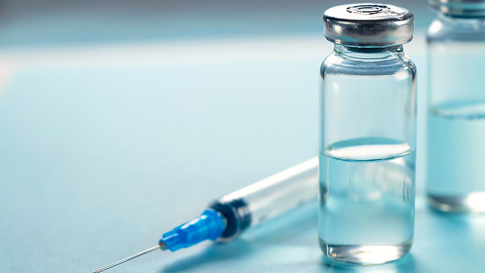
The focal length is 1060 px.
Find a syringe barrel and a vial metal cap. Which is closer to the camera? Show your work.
Syringe barrel: pixel (268, 197), depth ≈ 27.8 cm
Vial metal cap: pixel (368, 25), depth ≈ 23.2 cm
Depths: 23.2 < 27.8
Answer: vial metal cap
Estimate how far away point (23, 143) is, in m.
0.34
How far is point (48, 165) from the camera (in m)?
0.32
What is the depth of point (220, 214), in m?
0.27
